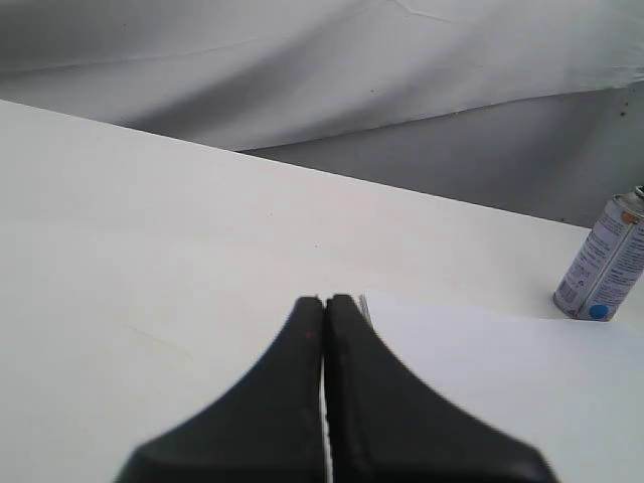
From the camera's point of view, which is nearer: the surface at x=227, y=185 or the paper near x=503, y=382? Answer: paper near x=503, y=382
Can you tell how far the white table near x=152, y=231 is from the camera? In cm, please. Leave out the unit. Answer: 47.9
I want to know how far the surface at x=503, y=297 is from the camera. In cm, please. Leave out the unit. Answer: 53.8
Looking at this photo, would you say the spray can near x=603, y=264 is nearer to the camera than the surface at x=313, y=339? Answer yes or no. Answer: No.
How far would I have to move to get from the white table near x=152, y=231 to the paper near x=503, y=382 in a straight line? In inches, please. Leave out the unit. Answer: 13.5
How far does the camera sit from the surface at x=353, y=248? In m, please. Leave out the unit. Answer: 0.550
